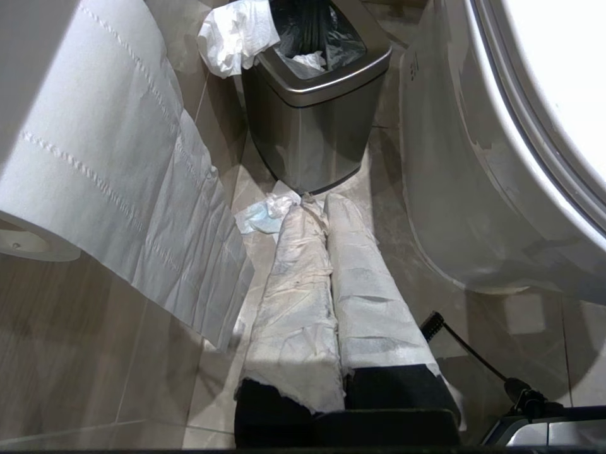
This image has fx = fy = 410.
Report the depth value at the spot at column 79, row 20.
141mm
Report the depth value at the spot at column 479, row 323.
717mm
Report the depth value at the spot at column 142, row 99.
173mm
Report the depth value at the spot at column 52, row 185.
133mm
Report the depth value at the spot at column 4, row 203.
120mm
Report the depth value at the spot at column 374, row 162.
864mm
The spot at column 581, row 211 is how far from the camera?
330mm
What is the Euclidean distance between the spot at column 374, row 162 and the spot at column 581, row 211?
551mm
